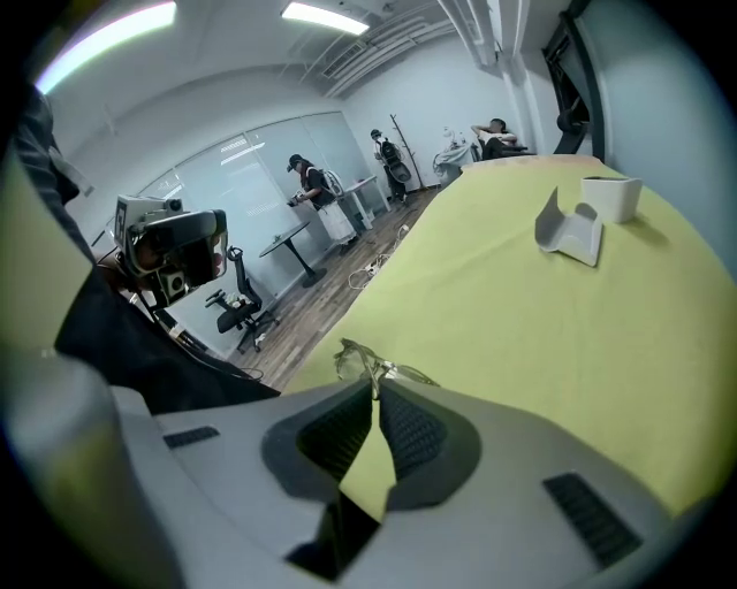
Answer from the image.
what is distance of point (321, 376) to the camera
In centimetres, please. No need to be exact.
23 centimetres
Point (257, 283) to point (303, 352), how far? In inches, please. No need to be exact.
58 inches
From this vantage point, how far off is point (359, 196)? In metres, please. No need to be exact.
3.06 metres
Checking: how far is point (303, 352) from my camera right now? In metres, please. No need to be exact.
1.43 metres
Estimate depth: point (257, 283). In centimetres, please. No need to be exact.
222 centimetres
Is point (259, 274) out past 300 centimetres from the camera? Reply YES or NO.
NO
